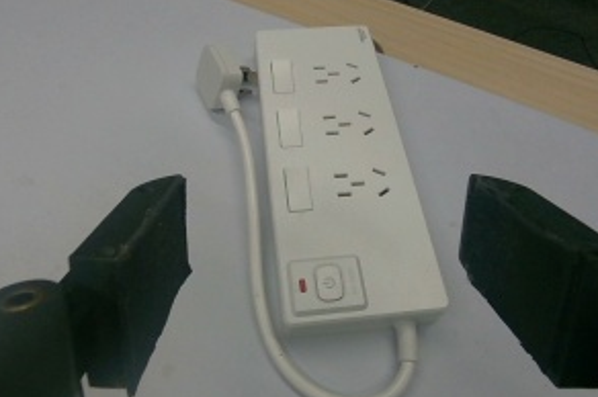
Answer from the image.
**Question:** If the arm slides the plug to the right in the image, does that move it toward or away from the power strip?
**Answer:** toward

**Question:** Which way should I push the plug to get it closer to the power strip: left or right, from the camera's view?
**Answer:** right

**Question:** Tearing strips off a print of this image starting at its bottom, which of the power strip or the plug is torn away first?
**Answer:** the power strip

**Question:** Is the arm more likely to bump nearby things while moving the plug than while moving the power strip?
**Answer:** no

